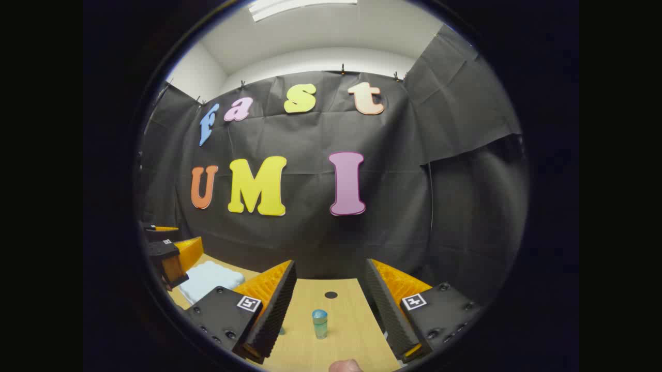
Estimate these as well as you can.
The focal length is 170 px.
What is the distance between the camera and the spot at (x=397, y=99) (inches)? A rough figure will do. 30 in.
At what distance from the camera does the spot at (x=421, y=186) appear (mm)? 770 mm.
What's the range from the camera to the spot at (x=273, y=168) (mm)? 791 mm.
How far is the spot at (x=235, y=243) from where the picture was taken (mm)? 819 mm.
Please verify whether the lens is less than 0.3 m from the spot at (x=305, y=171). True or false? False.
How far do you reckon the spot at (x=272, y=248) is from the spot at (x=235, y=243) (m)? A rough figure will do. 0.24 m.
